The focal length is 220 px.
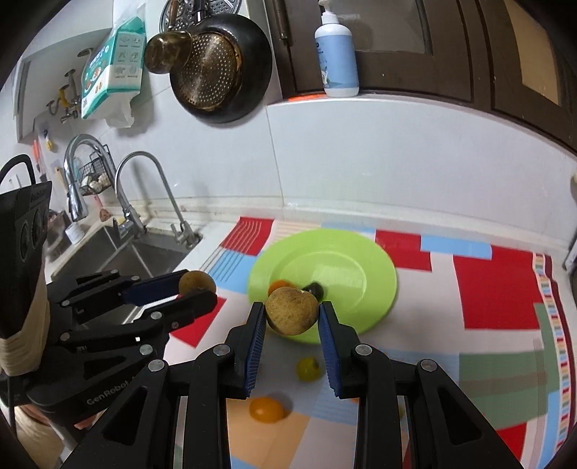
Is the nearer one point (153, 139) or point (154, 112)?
point (154, 112)

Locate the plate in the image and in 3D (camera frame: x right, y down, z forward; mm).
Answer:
(346, 274), at (83, 40, 328)

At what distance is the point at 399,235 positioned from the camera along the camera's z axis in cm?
36.2

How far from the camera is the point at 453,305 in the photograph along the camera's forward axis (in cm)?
25.1

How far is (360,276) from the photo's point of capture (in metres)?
0.319

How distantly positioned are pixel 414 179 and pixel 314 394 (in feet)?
1.127

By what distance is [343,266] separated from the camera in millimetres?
342

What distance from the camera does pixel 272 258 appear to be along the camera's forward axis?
0.365m

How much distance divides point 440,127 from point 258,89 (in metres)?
0.289

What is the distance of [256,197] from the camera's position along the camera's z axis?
461 millimetres

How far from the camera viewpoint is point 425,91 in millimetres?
256

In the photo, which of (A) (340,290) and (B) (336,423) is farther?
(A) (340,290)

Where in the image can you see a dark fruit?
[315, 289]

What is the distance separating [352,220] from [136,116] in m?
0.611

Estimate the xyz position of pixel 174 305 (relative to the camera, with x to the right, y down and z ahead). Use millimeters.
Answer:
(-70, 34, 116)

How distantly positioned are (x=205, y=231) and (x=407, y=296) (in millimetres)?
448

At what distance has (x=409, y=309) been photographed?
0.266 m

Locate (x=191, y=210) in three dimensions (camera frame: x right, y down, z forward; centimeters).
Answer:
(-26.9, -10.0, 54.5)

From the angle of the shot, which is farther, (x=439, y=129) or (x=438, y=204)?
(x=438, y=204)
